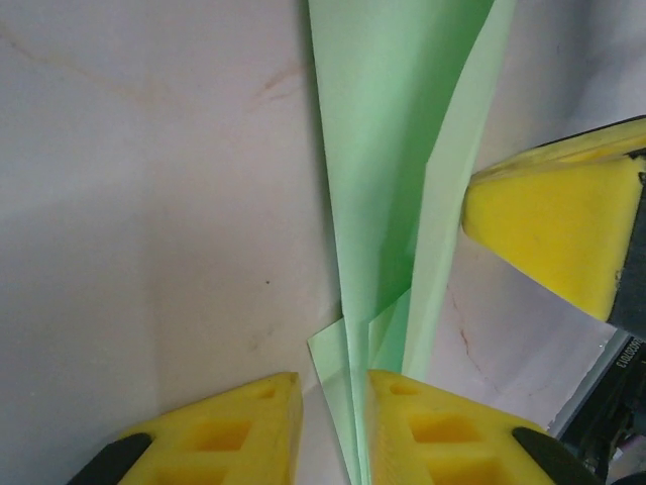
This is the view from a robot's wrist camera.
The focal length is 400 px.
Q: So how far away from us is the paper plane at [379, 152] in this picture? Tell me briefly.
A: From the viewpoint of this photo, the paper plane at [379, 152] is 0.090 meters away.
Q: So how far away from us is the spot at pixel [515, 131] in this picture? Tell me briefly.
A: From the viewpoint of this photo, the spot at pixel [515, 131] is 0.127 meters away.
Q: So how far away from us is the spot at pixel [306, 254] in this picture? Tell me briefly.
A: From the viewpoint of this photo, the spot at pixel [306, 254] is 0.085 meters away.
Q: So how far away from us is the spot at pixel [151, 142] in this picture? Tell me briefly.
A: From the viewpoint of this photo, the spot at pixel [151, 142] is 0.061 meters away.
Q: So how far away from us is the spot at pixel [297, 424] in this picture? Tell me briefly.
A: From the viewpoint of this photo, the spot at pixel [297, 424] is 0.089 meters away.
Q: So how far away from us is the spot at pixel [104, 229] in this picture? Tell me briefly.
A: From the viewpoint of this photo, the spot at pixel [104, 229] is 0.060 meters away.
